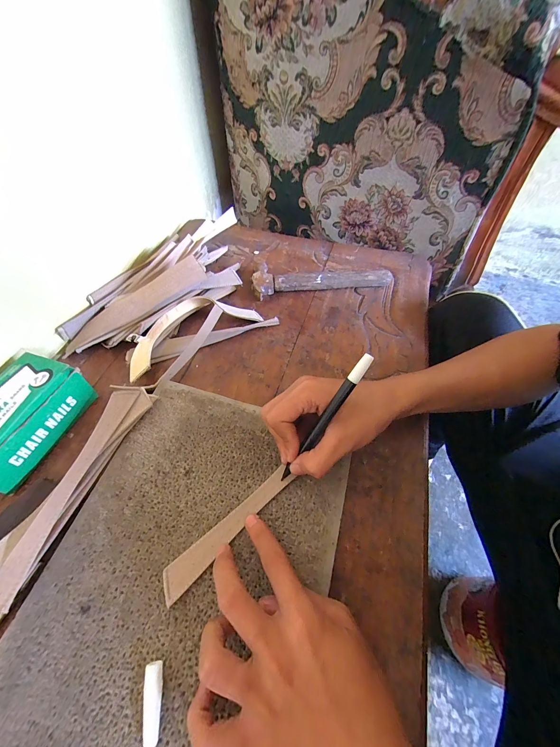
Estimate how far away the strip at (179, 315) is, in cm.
37.6
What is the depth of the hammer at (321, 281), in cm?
45.2
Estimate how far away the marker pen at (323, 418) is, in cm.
24.1
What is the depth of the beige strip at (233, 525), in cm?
24.5
